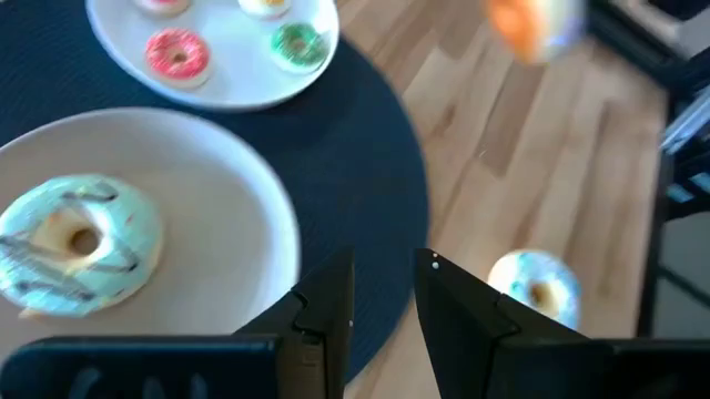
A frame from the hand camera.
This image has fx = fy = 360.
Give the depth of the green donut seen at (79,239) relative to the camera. 0.210 m
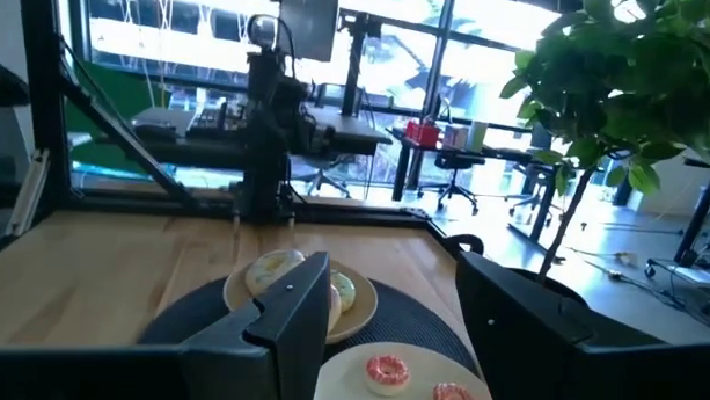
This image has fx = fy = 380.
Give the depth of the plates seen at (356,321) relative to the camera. 0.470 m
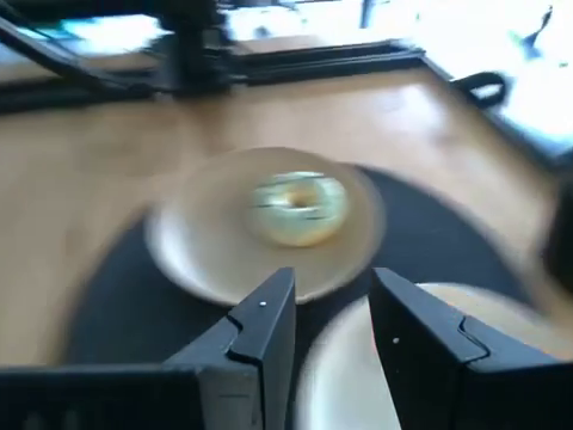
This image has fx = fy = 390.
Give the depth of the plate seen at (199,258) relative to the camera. 0.336 m
